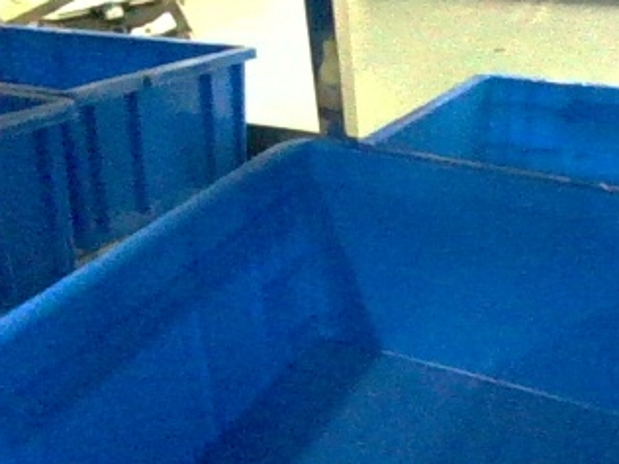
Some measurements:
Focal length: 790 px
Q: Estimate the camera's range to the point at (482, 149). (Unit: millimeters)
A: Close to 917mm.
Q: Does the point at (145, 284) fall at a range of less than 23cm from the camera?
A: Nope.
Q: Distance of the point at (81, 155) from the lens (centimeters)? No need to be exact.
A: 82cm from the camera.
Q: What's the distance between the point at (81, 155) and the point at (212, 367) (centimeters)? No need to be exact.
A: Estimated: 39cm.
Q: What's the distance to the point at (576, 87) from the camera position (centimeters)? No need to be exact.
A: It's 87cm away.
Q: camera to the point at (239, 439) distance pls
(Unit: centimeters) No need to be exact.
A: The camera is 52cm from the point at (239, 439).
